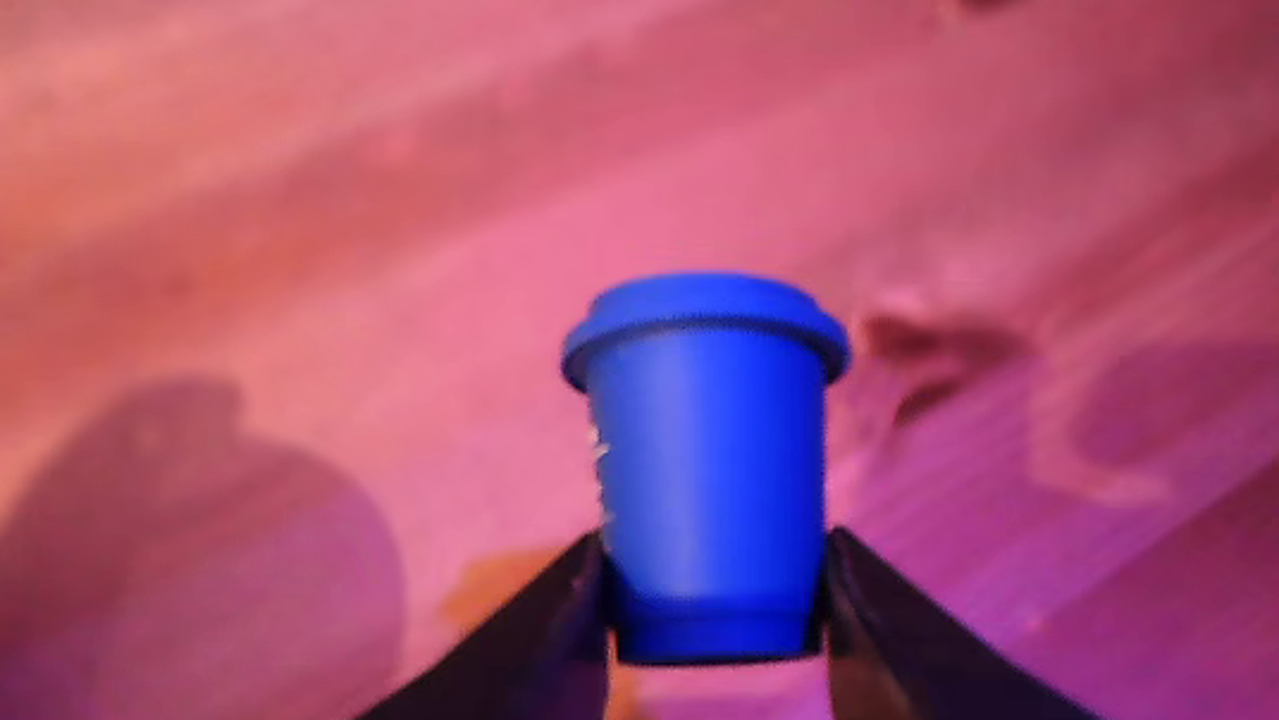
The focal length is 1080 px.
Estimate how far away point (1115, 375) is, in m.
0.237
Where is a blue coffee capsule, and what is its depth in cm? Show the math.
Pixel: (705, 461)
Edges: (705, 272), (705, 663)
Size in the image = 663 - 272 = 391 px
Actual size: about 4.1 cm
Depth = focal length * actual size / size in the image = 1080 * 4.1 / 391 = 11.3 cm
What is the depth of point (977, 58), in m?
0.297
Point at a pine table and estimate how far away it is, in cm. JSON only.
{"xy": [256, 175], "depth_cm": 26.5}
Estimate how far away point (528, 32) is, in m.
0.298
